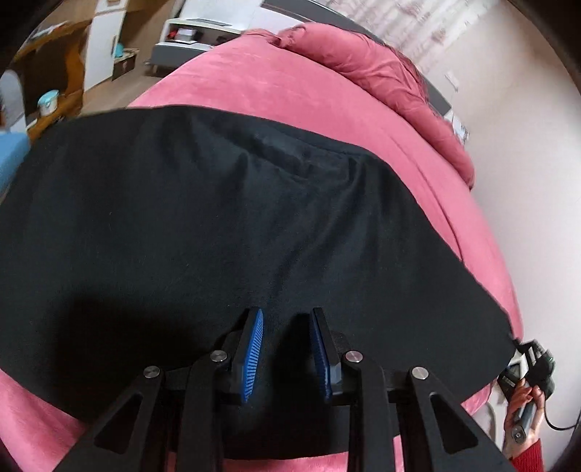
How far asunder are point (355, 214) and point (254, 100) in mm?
225

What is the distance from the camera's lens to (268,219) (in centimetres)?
15.1

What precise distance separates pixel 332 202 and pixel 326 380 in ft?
0.485

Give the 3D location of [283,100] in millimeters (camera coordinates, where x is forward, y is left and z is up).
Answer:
(303, 8, 248)

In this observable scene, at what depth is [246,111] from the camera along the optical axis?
237 mm

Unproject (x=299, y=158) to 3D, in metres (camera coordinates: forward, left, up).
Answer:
(0.193, -0.010, 0.087)

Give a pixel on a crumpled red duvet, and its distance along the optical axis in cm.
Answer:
(381, 83), 85.5 cm

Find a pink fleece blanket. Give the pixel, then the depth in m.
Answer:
(254, 87), 0.293 m

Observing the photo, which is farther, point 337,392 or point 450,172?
point 450,172

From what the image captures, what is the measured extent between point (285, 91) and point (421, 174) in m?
0.364

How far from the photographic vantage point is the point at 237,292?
0.401ft

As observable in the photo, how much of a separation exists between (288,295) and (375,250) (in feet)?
0.310

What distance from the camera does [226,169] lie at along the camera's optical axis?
0.497 feet

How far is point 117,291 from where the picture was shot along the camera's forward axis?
91 mm

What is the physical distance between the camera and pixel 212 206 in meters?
0.137

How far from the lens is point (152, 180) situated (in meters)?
0.125

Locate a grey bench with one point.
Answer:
(172, 56)

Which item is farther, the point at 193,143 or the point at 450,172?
the point at 450,172

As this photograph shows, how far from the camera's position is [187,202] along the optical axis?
0.427 ft

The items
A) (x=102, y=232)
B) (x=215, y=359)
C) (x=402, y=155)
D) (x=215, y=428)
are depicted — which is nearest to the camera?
(x=215, y=428)
